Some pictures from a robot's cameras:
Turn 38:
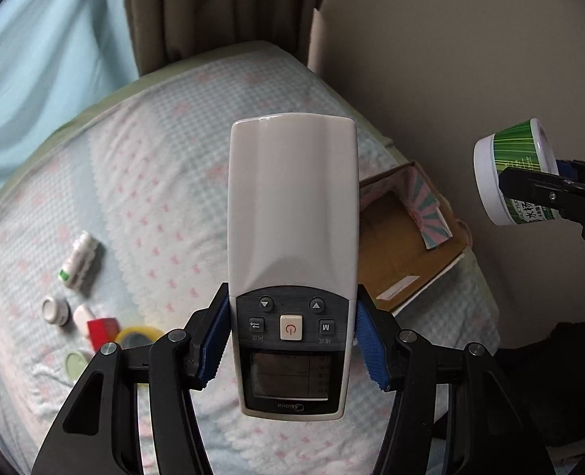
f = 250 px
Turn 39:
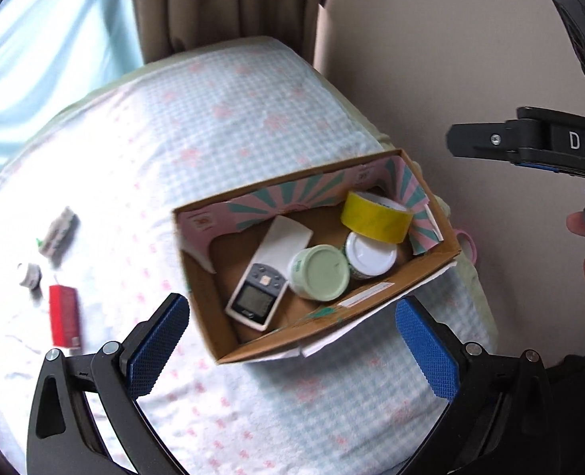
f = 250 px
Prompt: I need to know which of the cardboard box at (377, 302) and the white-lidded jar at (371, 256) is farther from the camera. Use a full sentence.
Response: Comparing the white-lidded jar at (371, 256) and the cardboard box at (377, 302), the more distant object is the white-lidded jar.

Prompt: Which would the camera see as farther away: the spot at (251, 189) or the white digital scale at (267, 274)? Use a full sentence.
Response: Comparing the spot at (251, 189) with the white digital scale at (267, 274), the object at greater depth is the white digital scale at (267, 274).

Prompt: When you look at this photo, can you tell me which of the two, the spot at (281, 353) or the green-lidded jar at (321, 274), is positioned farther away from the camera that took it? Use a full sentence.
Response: Between the spot at (281, 353) and the green-lidded jar at (321, 274), the greater distance from the camera belongs to the green-lidded jar at (321, 274).

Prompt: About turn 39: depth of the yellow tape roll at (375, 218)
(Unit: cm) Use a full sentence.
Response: The yellow tape roll at (375, 218) is at a depth of 28.2 cm.

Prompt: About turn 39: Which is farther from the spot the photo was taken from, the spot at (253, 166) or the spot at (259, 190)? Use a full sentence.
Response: Between the spot at (253, 166) and the spot at (259, 190), the object deeper in the scene is the spot at (253, 166).

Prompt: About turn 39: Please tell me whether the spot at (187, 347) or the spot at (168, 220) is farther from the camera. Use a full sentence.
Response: From the camera's viewpoint, the farther of the spot at (187, 347) and the spot at (168, 220) is the spot at (168, 220).

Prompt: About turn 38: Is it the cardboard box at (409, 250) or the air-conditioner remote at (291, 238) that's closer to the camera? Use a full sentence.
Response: In the depth comparison of the cardboard box at (409, 250) and the air-conditioner remote at (291, 238), the closer one is the air-conditioner remote.

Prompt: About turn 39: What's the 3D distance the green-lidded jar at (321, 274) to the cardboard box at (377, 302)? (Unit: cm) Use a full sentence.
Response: A straight line from the green-lidded jar at (321, 274) to the cardboard box at (377, 302) would be 8.1 cm long.

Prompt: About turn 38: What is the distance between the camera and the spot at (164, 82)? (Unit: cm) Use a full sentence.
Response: The scene depth at the spot at (164, 82) is 46.9 cm.

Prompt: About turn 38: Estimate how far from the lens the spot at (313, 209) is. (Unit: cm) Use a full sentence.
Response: The spot at (313, 209) is at a depth of 9.6 cm.

